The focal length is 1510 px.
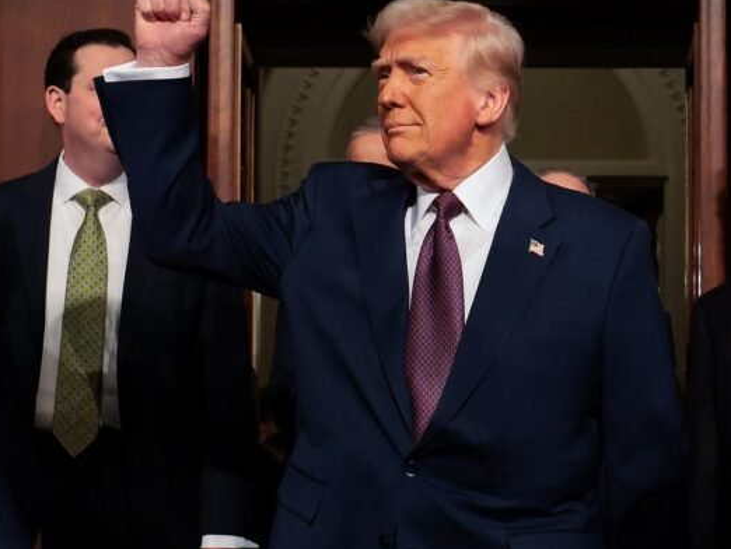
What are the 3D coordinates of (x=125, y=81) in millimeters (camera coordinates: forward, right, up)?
(2604, -415, 333)

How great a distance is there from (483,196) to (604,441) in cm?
52

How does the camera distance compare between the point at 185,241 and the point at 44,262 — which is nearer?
the point at 185,241

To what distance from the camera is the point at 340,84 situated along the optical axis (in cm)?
1009

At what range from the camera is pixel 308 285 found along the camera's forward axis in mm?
2823

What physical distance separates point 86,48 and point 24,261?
2.08 ft

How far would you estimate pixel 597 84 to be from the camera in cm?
1110

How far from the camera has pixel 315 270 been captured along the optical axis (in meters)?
2.83

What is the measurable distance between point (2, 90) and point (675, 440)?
7.25 feet

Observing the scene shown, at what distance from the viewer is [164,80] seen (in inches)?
102

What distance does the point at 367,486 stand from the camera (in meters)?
2.69

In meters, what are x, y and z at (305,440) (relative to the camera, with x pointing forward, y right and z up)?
(2.76, -0.11, -0.30)

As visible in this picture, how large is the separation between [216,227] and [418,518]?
66cm

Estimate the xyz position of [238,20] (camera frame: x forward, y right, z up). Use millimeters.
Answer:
(4322, -363, 729)

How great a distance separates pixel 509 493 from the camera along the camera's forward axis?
105 inches

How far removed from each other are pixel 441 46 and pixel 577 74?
27.2 ft

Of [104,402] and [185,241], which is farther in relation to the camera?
[104,402]

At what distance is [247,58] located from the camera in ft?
14.9

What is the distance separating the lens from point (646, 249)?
2808mm

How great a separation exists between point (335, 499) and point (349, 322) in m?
0.32

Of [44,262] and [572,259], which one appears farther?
[44,262]
